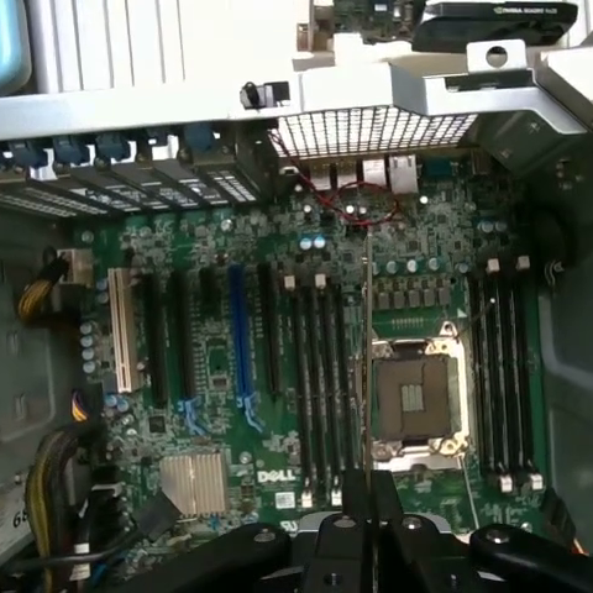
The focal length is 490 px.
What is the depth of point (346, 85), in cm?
19.0
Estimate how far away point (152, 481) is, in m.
0.350
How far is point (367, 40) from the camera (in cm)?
31.8
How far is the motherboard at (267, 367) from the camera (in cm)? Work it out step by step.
Actual size: about 31.6 cm
Edges: (97, 386), (538, 337)
Size in pixels = sqrt((538 - 97)^2 + (386 - 337)^2) = 444 px
Distance = focal length * actual size / size in pixels = 490 * 31.6 / 444 = 34.9 cm
